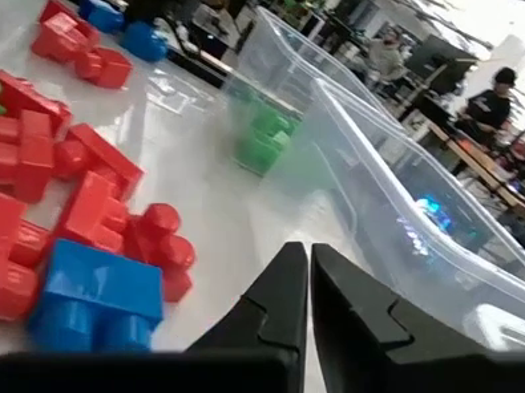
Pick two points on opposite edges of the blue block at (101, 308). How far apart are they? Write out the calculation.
Physical size ≈ 5.9 cm
Opposite edges: (43, 291), (156, 325)
Size in pixels = √((156 − 43)² + (325 − 291)²) = 118 px
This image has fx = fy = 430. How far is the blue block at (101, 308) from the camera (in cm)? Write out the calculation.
Depth = focal length × physical size / size in pixels = 430 × 5.9 / 118 = 21.5 cm
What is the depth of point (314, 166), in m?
0.373
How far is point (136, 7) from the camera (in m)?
0.650
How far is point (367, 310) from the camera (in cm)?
7.0
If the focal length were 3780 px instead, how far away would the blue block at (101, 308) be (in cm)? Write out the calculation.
Depth = focal length × physical size / size in pixels = 3780 × 5.9 / 118 = 189.0 cm
